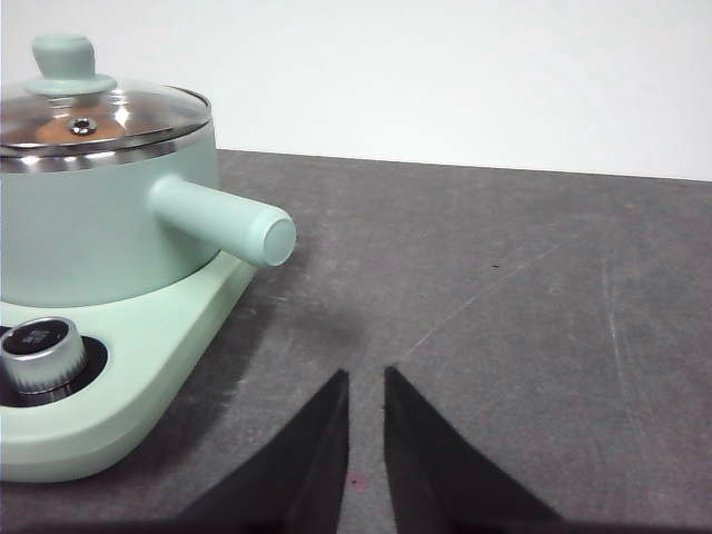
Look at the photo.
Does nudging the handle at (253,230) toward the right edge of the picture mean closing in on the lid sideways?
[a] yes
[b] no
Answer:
[b]
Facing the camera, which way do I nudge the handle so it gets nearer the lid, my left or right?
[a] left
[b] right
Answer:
[b]
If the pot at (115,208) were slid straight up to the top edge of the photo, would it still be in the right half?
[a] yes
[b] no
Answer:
[b]
